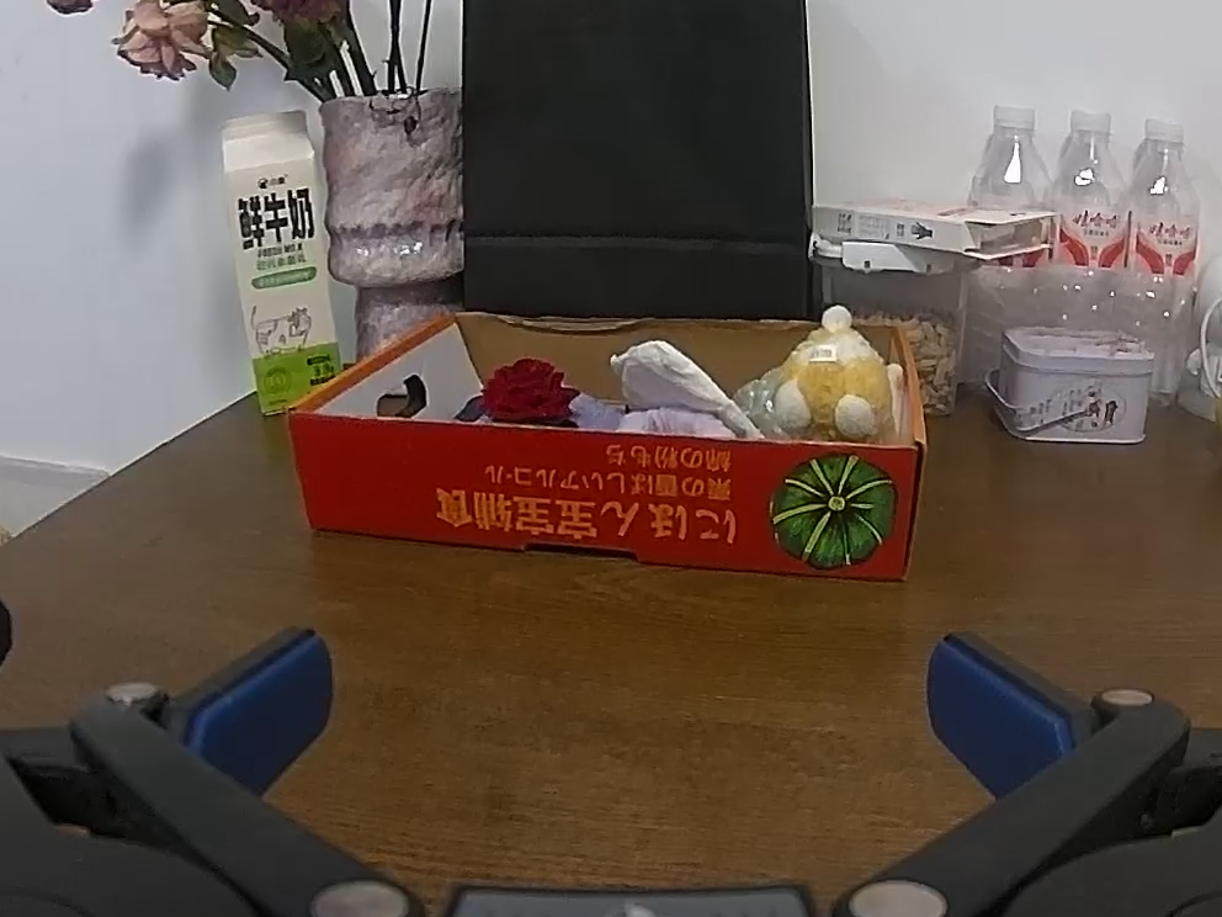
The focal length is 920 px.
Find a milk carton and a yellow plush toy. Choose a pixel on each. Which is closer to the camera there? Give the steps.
Milk carton: pixel (271, 158), depth ≈ 64.1 cm
Yellow plush toy: pixel (832, 386), depth ≈ 41.0 cm
Comparison: 41.0 < 64.1
Closer to the camera: yellow plush toy
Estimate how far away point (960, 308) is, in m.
0.610
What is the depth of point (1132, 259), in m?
0.613
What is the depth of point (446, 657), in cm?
37.9
